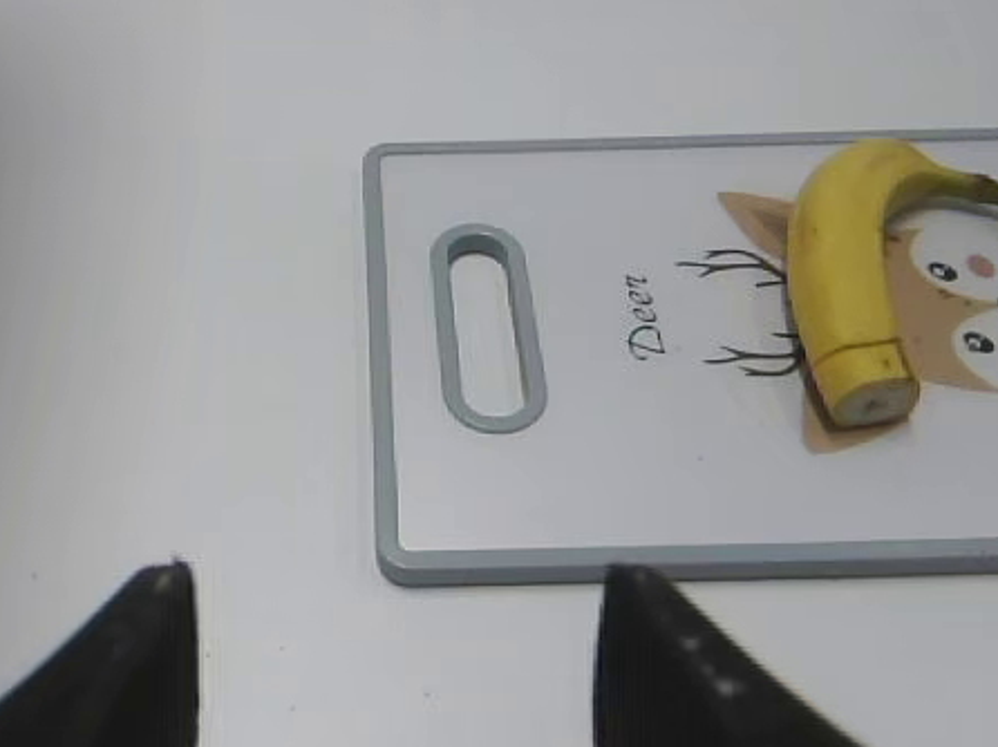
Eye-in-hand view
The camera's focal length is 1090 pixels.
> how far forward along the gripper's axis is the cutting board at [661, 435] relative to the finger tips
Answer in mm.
Around 275 millimeters.
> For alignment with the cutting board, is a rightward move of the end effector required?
Yes.
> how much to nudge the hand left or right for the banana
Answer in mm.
197 millimeters right.
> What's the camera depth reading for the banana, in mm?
Around 453 millimeters.
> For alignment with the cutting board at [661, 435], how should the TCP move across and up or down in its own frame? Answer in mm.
102 millimeters right / 100 millimeters down.
